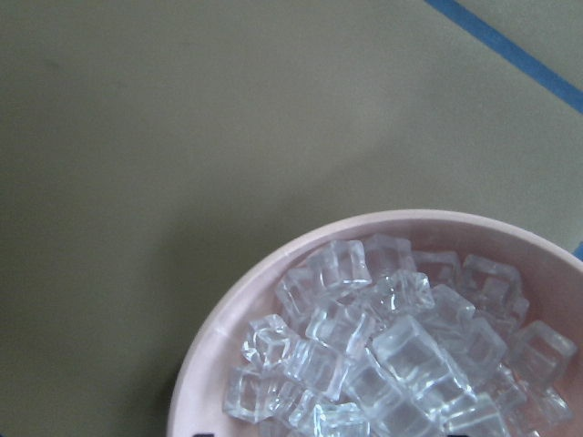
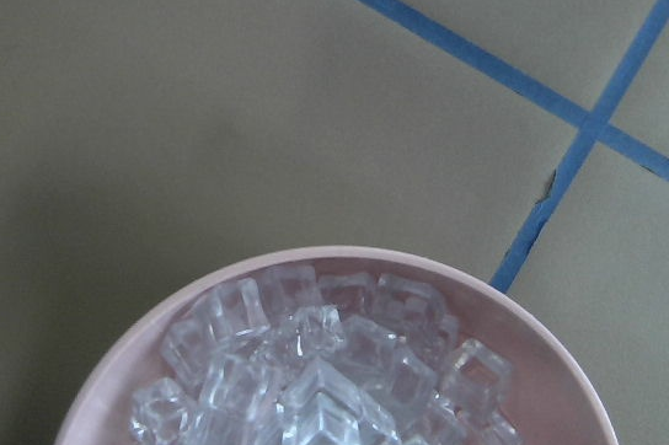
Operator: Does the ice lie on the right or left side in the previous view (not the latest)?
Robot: right
